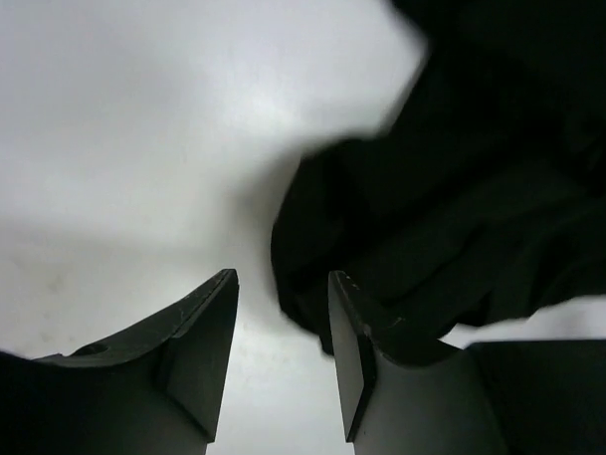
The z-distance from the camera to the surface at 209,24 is 23.2 centimeters.
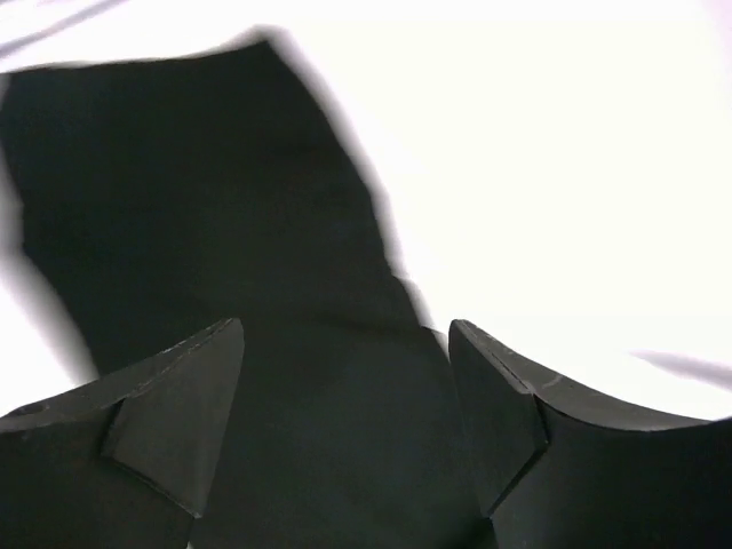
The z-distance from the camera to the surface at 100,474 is 7.0 centimeters.
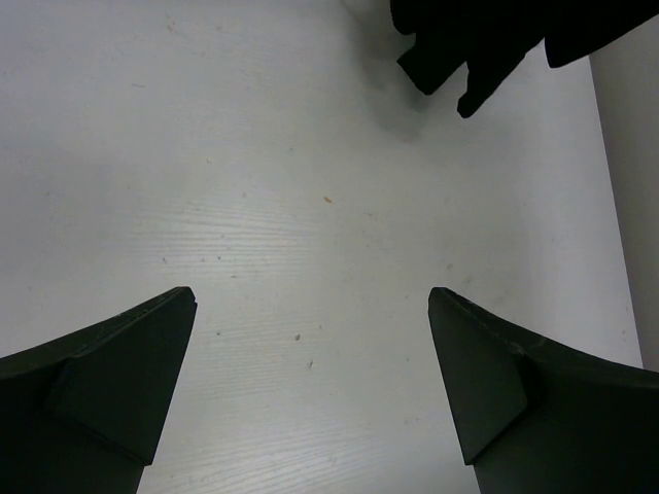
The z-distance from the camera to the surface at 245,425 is 32.6 centimeters.
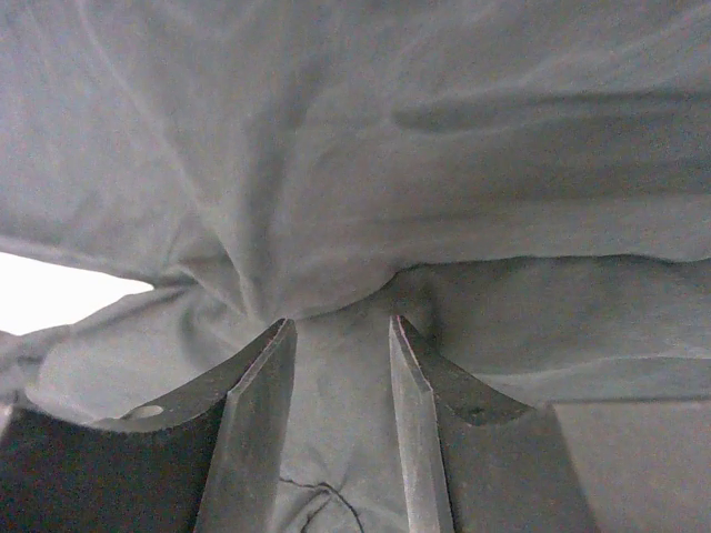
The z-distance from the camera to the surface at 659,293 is 13.3 centimeters.
